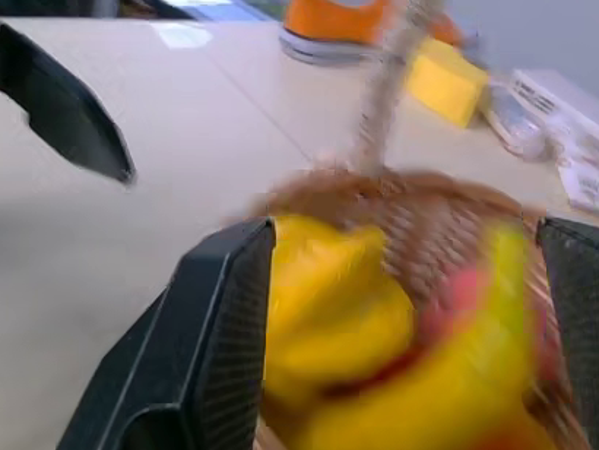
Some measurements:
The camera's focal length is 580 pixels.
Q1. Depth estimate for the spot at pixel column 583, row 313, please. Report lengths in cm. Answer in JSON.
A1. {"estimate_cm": 8.3}

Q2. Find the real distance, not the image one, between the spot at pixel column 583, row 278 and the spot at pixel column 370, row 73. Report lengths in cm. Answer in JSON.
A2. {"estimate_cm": 17.3}

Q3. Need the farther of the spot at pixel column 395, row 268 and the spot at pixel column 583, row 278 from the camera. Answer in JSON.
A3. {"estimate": "spot at pixel column 395, row 268"}

